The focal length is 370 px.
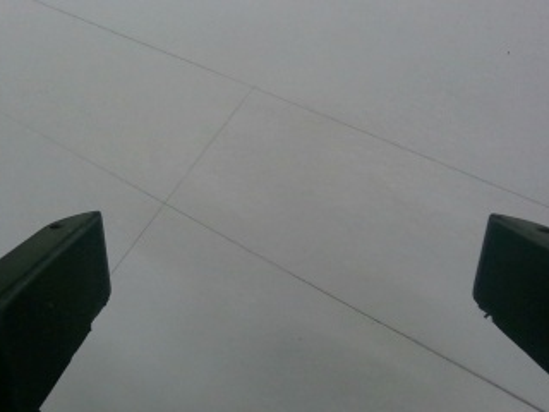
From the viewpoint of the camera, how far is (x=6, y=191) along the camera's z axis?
20.8 centimetres

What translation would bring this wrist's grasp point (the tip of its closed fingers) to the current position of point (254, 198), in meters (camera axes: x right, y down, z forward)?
(-0.014, -0.011, 0.088)

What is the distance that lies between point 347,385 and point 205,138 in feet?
0.490

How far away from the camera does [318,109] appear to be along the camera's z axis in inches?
8.85

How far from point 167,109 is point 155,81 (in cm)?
2.6

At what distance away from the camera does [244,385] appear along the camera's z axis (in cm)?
16.2

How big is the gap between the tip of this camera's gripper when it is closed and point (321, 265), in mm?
77

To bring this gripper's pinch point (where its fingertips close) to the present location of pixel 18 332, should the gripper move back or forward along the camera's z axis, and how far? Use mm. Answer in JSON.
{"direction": "back", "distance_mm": 57}

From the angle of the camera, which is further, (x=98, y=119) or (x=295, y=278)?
(x=98, y=119)

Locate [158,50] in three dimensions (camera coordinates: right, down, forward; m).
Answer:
(-0.080, -0.107, 0.253)

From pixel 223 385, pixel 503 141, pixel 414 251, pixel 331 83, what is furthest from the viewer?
pixel 331 83

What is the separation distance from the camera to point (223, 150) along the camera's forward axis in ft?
0.706

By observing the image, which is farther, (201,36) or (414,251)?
(201,36)

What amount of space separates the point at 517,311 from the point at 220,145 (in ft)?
0.552

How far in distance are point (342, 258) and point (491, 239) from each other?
0.327 feet

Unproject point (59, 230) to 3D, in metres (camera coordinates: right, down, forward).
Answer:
(-0.045, 0.005, 0.075)

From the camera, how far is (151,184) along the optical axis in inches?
8.15

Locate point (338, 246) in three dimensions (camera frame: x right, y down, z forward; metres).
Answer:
(0.032, 0.020, 0.188)

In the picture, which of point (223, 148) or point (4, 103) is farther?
point (4, 103)

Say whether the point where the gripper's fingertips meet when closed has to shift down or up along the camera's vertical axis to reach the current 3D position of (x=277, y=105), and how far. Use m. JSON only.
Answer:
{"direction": "up", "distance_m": 0.068}

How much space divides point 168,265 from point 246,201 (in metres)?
0.052

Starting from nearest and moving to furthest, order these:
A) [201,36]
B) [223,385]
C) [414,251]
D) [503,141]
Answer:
[223,385] → [414,251] → [503,141] → [201,36]

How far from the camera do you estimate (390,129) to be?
217mm

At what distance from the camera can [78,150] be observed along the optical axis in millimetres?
219

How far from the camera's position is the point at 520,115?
21.7 centimetres

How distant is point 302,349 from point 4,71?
0.270 metres

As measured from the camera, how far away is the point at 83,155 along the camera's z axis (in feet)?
0.713
